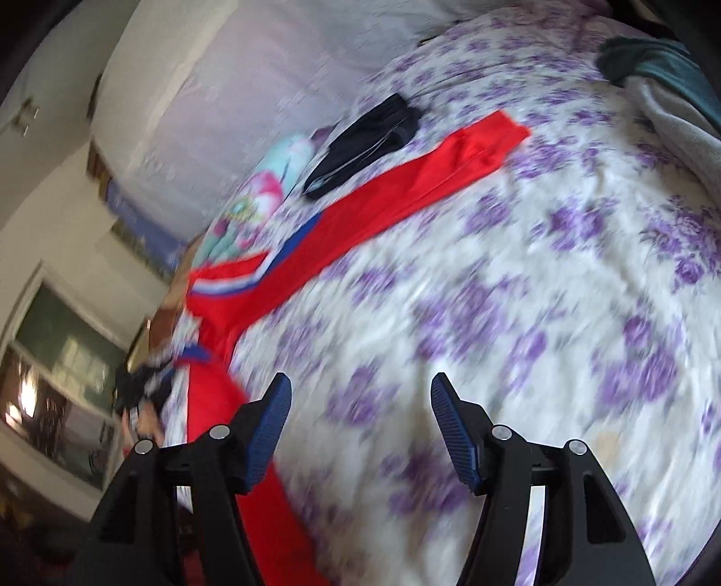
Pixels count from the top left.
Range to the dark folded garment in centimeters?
46.0 centimetres
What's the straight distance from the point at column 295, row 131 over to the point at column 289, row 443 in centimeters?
91.9 centimetres
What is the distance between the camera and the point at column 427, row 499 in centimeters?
10.4 centimetres
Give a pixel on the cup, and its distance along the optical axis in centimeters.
I don't see any cup in this image.
